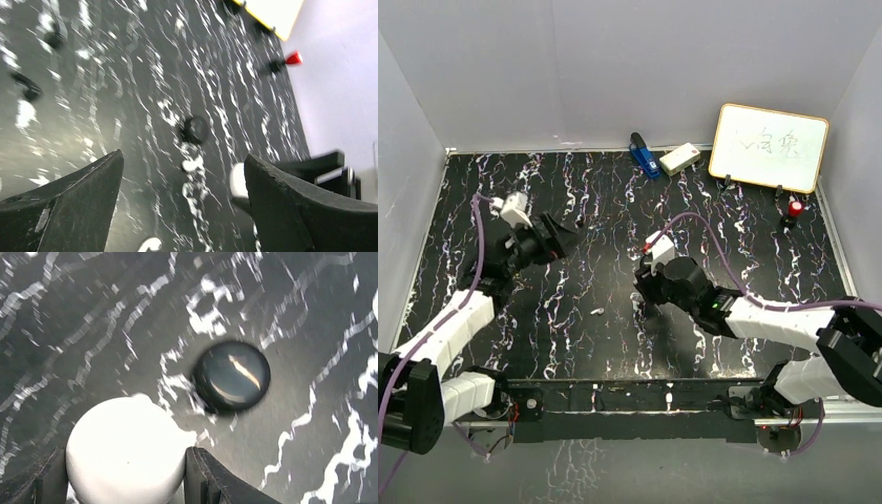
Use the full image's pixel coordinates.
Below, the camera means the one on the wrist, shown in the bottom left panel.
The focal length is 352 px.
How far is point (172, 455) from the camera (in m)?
0.14
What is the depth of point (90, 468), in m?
0.13
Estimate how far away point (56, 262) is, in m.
0.25
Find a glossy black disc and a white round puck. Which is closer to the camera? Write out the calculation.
Glossy black disc: pixel (232, 376), depth ≈ 21.8 cm
White round puck: pixel (125, 451), depth ≈ 13.4 cm
Depths: 13.4 < 21.8
Closer to the camera: white round puck
